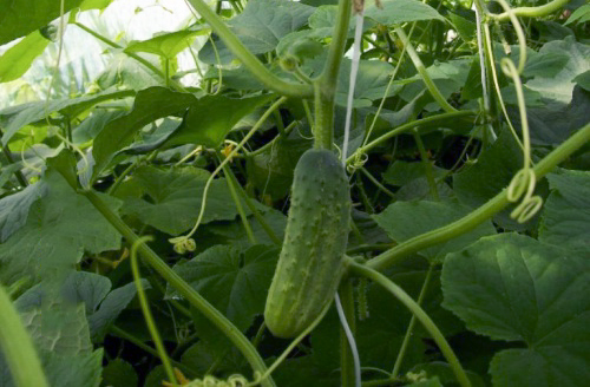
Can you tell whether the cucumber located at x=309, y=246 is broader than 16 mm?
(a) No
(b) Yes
(b) Yes
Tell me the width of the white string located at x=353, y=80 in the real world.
3 mm
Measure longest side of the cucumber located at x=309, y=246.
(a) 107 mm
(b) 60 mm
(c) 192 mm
(a) 107 mm
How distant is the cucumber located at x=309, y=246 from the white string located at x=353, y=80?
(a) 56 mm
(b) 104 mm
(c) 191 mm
(b) 104 mm
